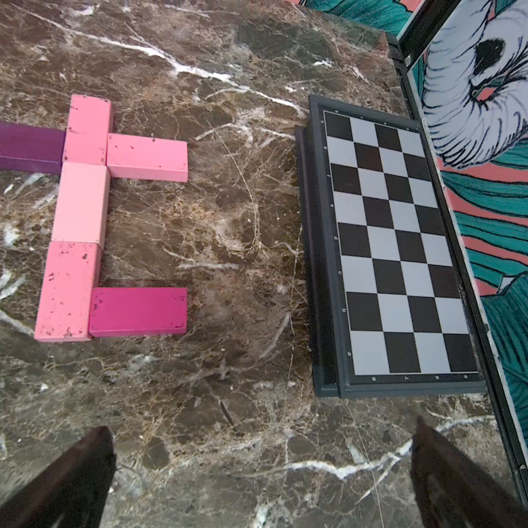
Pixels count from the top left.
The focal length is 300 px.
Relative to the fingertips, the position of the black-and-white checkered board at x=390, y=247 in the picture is higher.
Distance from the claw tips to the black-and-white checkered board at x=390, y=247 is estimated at 20.0 cm.
